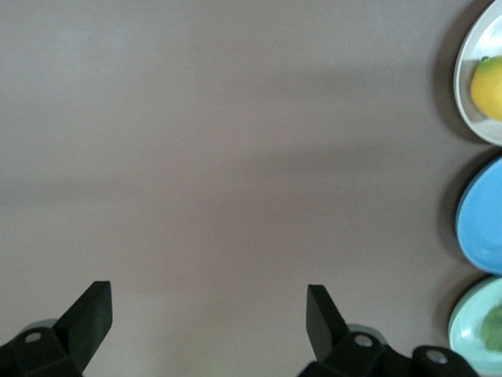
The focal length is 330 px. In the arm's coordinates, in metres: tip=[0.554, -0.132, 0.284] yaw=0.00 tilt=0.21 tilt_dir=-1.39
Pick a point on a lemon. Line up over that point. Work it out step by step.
Lemon: at (487, 76)
Where the gripper would land: (214, 161)
Offset right in the image ≈ 0.311 m
Offset up in the image ≈ 0.100 m
Image right, in the arm's axes = (cos(yaw), sin(yaw)) = (cos(0.00), sin(0.00)) = (1.000, 0.000)
Image up, in the arm's axes = (-sin(yaw), cos(yaw)) = (0.000, 1.000)
Move = offset right * image right + offset up * image up = 0.311 * (1.000, 0.000) + 0.100 * (0.000, 1.000) = (0.311, 0.100) m
Target = tip + move = (0.554, -0.132) + (0.311, 0.100) = (0.865, -0.032) m
Length of the move = sqrt(0.311^2 + 0.100^2) = 0.327 m
Lined up before moving (within 0.02 m)? 0.327 >= 0.02, so no
